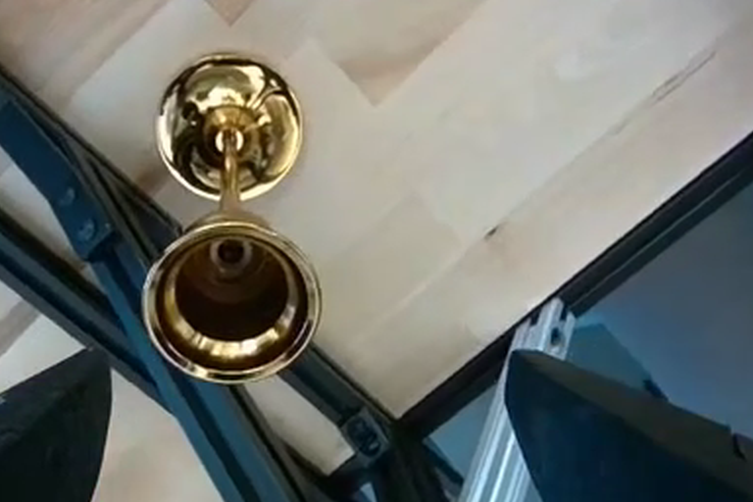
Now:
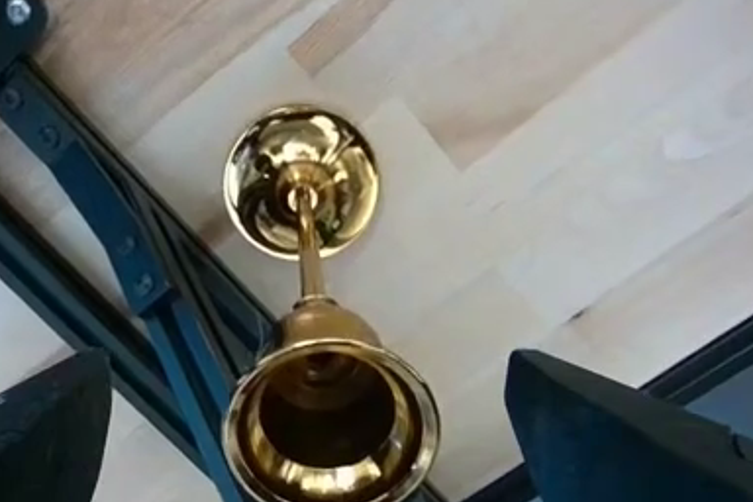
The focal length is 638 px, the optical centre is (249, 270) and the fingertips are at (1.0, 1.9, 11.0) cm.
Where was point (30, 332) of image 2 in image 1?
out of view
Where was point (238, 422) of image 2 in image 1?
[156, 296]
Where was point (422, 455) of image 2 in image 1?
[309, 315]
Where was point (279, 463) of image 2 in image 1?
[192, 336]
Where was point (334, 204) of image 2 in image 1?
[259, 145]
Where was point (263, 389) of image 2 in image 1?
[178, 271]
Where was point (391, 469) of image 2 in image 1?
[286, 331]
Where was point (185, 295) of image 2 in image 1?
[126, 237]
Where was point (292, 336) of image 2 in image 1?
[199, 225]
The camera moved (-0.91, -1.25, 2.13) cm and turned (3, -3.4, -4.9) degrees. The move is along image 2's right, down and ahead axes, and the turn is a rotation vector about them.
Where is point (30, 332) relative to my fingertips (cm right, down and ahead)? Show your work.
In image 1: out of view, so can't triangulate
Depth by eye ≈ 30.8 cm
Right of the camera = (x - centre x) × depth / focal length = (30 - 249) × 30.8 / 638 = -10.6 cm
Down from the camera = (y - centre y) × depth / focal length = (332 - 270) × 30.8 / 638 = 3.0 cm
From the fingertips = (right, down, depth) - fingertips = (-10.6, 3.0, 30.8) - (1.0, 1.9, 11.0) = (-11.6, 1.1, 19.8) cm
Would closing now pinch that exact spot? no
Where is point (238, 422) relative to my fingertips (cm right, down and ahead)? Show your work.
In image 1: (156, 296)
Lens distortion: small
Without the rotation = (156, 296) rotated by (-3, 3.4, 4.9) degrees = (191, 323)
Shift in y = 323 - 422 = -99 px
Pixels from centre = 323 - 270 = 53 px
Depth = (focal length × move down - pixels from centre × move ahead) / shift = (638 × (-1.25) - 53 × 2.13) / (-99) = (-797.5 - 112.89) / (-99) = -910.39 / (-99) = 9.2 cm
Right of the camera = (x - centre x) × depth / focal length = (238 - 249) × 9.2 / 638 = -0.2 cm
Down from the camera = (y - centre y) × depth / focal length = (422 - 270) × 9.2 / 638 = 2.2 cm
From the fingertips = (right, down, depth) - fingertips = (-0.2, 2.2, 9.2) - (1.0, 1.9, 11.0) = (-1.2, 0.3, -1.8) cm
Would closing now pinch that exact spot? yes
